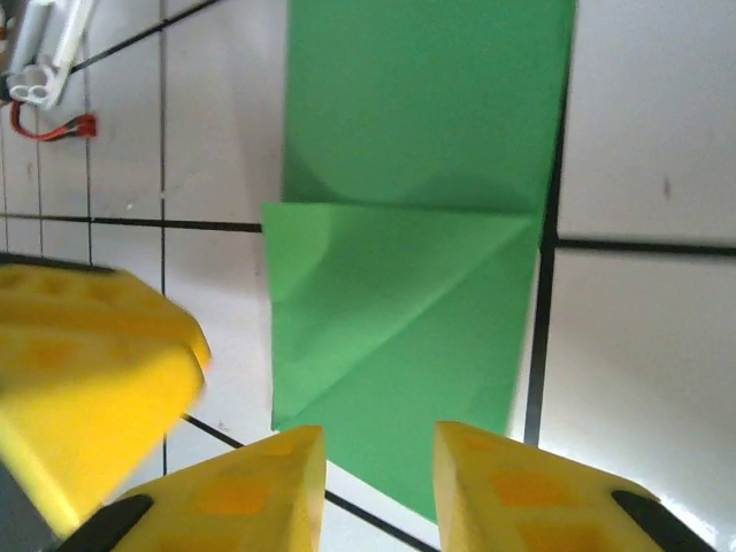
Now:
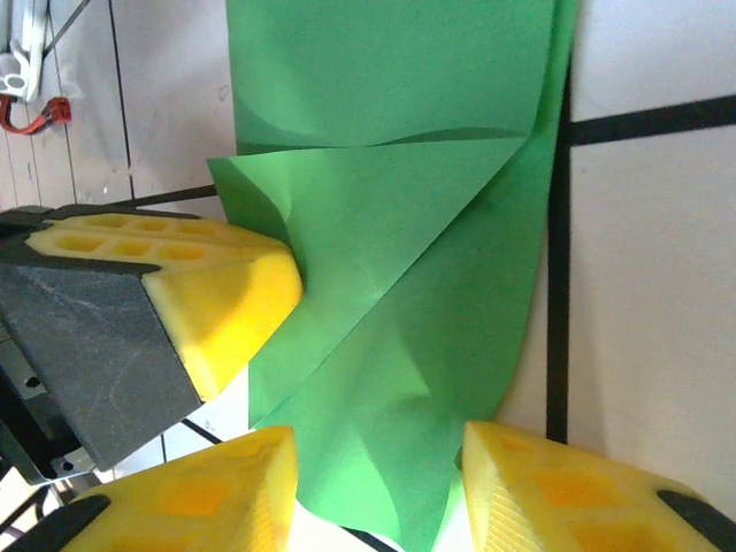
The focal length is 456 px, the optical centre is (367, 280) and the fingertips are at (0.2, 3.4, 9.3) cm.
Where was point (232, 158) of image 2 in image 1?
[283, 204]
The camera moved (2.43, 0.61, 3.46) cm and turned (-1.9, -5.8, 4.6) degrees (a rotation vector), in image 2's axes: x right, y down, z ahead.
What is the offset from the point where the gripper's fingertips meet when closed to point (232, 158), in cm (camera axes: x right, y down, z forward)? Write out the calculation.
Same point in image 1: (283, 204)
Lens distortion: small
Without the rotation = (283, 204) rotated by (1.9, 5.8, -4.6) degrees = (323, 195)
Parallax in x = 323 - 232 = 91 px
Pixels from centre = 323 - 367 = -44 px
Depth = (focal length · move right - pixels from centre · move ahead) / parallax = (456 · 2.43 - (-44) · 3.46) / 91 = (1108.08 - (-152.24)) / 91 = 1260.32 / 91 = 13.8 cm
Right of the camera = (x - centre x) · depth / focal length = (232 - 367) · 13.8 / 456 = -4.1 cm
Down from the camera = (y - centre y) · depth / focal length = (158 - 280) · 13.8 / 456 = -3.7 cm
From the fingertips = (right, down, depth) - fingertips = (-4.1, -3.7, 13.8) - (0.2, 3.4, 9.3) = (-4.3, -7.1, 4.5) cm
Between the fingers? no
